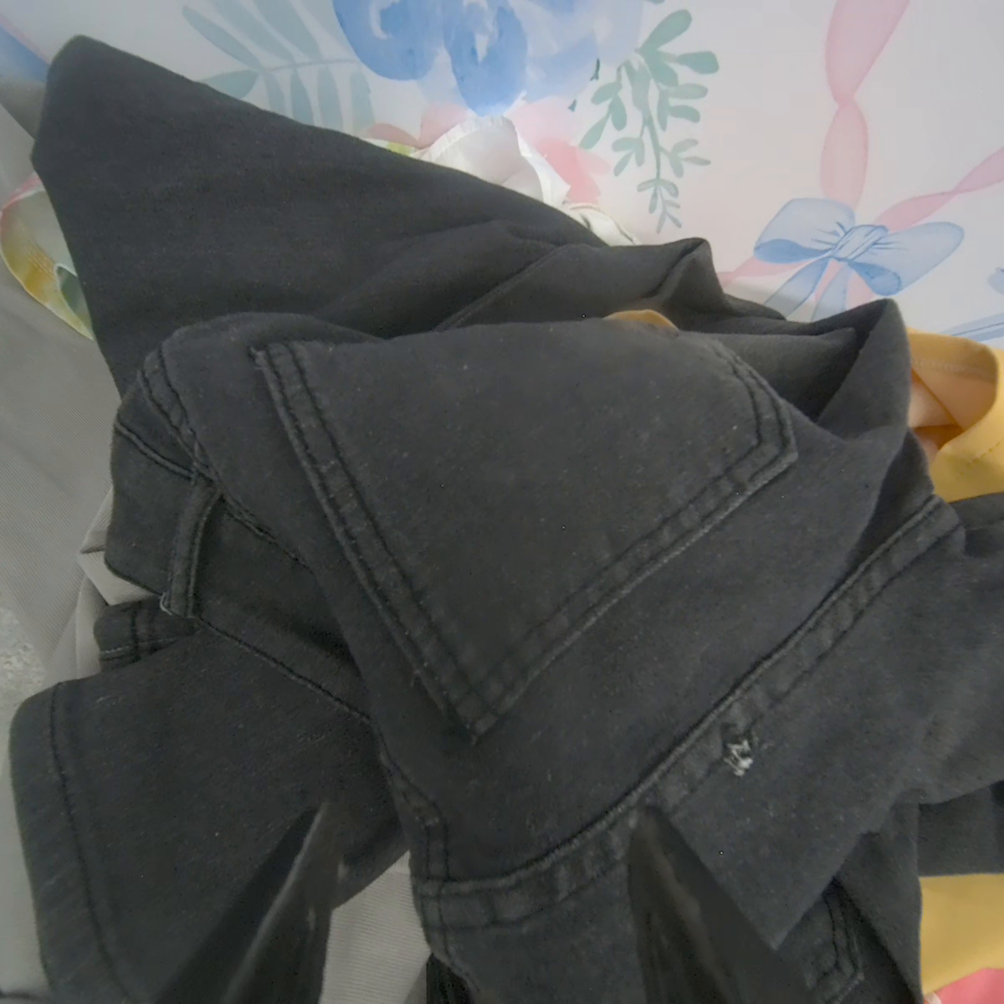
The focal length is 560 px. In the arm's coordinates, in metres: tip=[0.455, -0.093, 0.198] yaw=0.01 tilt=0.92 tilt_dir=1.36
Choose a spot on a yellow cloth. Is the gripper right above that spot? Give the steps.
Yellow cloth: pixel (994, 412)
Spot straight below the gripper: (412, 820)
Gap right in the picture ≈ 0.248 m
Gap up in the picture ≈ 0.147 m
Picture right, in the arm's axes = (cos(yaw), sin(yaw)) = (cos(0.01), sin(0.01)) = (1.000, 0.010)
Picture up, in the arm's axes = (-sin(yaw), cos(yaw)) = (-0.010, 1.000)
Move = gap right × picture right + gap up × picture up = 0.248 × (1.000, 0.010) + 0.147 × (-0.010, 1.000) = (0.247, 0.149) m
Goal = tip + move = (0.455, -0.093) + (0.247, 0.149) = (0.702, 0.056) m
Length of the move = √(0.247² + 0.149²) = 0.288 m
Lined up (within 0.02 m)? 0.288 ≥ 0.02, so no
